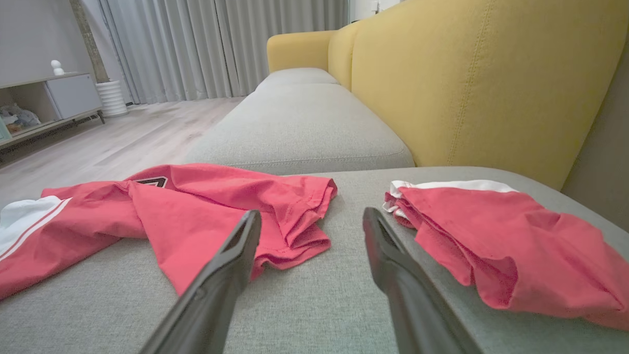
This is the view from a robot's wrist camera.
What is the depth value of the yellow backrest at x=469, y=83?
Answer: Close to 47.4 cm.
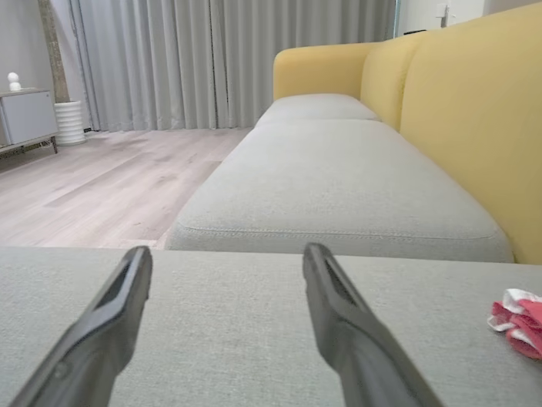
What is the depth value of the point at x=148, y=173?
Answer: Close to 220.7 cm.
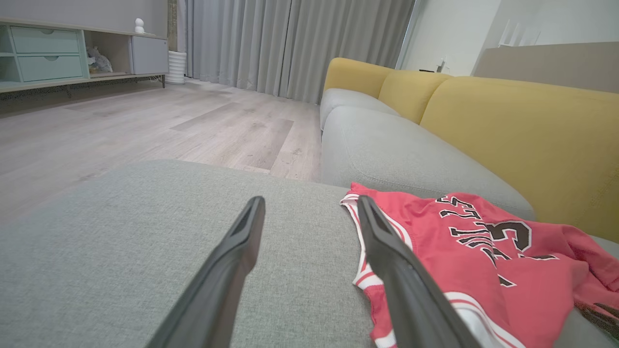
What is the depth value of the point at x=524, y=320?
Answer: Close to 20.1 cm.
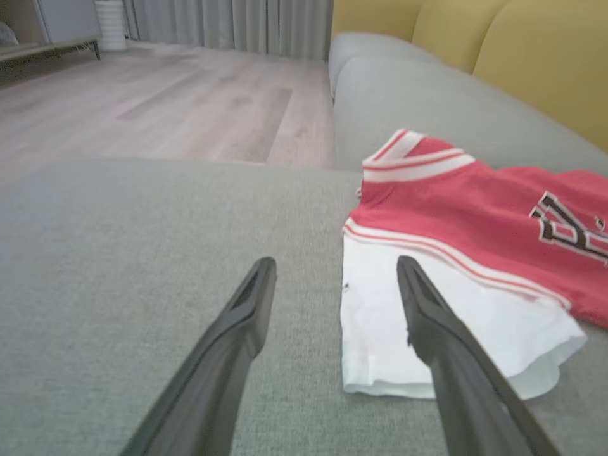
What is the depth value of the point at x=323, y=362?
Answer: Close to 15.8 cm.
